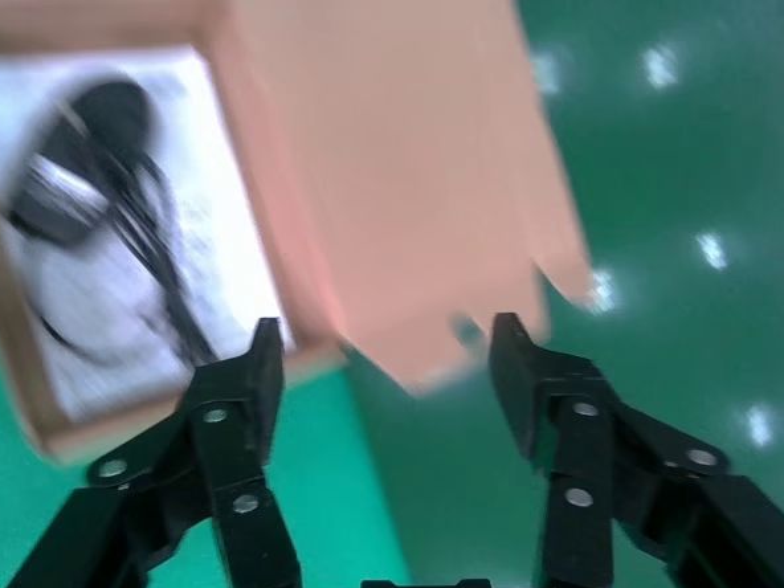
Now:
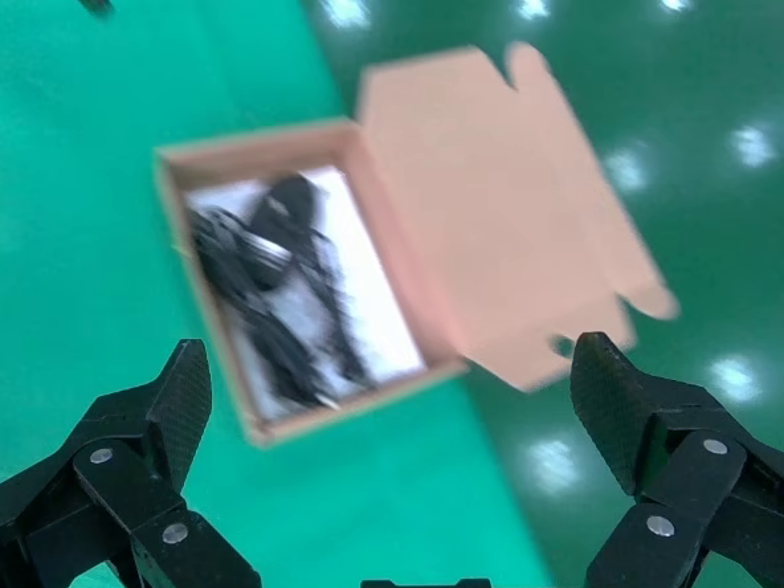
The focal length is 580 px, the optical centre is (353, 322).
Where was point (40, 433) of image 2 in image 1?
out of view
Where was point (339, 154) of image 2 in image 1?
[202, 32]
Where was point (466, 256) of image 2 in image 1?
[362, 206]
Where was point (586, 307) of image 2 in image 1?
[498, 281]
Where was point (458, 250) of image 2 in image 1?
[352, 197]
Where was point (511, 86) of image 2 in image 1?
out of view
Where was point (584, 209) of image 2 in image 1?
[513, 153]
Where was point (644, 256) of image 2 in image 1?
[571, 218]
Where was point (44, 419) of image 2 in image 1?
out of view
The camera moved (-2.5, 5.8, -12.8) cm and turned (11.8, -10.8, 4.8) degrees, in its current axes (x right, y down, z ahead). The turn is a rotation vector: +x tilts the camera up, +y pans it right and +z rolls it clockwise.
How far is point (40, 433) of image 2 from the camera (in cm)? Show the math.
In image 1: out of view, so can't triangulate
Estimated depth ≈ 40.9 cm
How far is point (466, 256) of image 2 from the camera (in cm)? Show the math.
In image 1: (362, 206)
Lens distortion: small
Corrected for the turn = (362, 206) rotated by (-11.8, 10.8, -4.8) degrees = (467, 321)
Disparity in y = 321 − 256 = 65 px
Pixels from centre = 321 − 322 = -1 px
Depth = (focal length × move down − pixels from centre × move ahead) / disparity = (580 × 5.8 − (-1) × (-12.8)) / 65 = (3364 − 12.8) / 65 = 3351.2 / 65 = 51.6 cm
